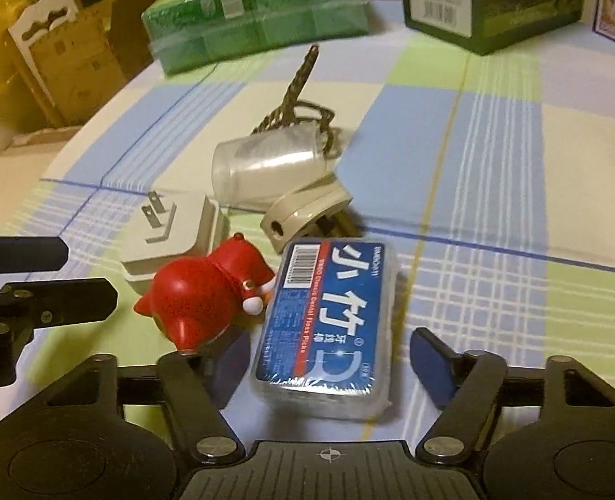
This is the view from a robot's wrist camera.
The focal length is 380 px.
1. Which is farther out, the point at (574, 343) or the point at (251, 58)?
[A] the point at (251, 58)
[B] the point at (574, 343)
A
2. Determine the additional camera distance of the point at (372, 305) over the point at (372, 460).
[A] 18.6 in
[B] 4.2 in
[C] 2.0 in
[D] 8.8 in
B
3. dist the point at (574, 343) to the point at (251, 58)?
[A] 12.1 in
[B] 17.1 in
B
4. What is the depth value of the point at (341, 156)?
[A] 10.9 in
[B] 40.6 in
[C] 21.0 in
A
5. Guess how far the point at (471, 250) is from the lens.
[A] 13.4 in
[B] 4.9 in
[C] 8.1 in
[D] 22.2 in
C
6. Camera distance of the point at (245, 258)?
[A] 37.2 in
[B] 16.9 in
[C] 7.7 in
C
7. Please determine how far apart the point at (372, 460) and the point at (471, 250) are.
[A] 6.9 in
[B] 14.0 in
[C] 3.4 in
[D] 1.7 in
A
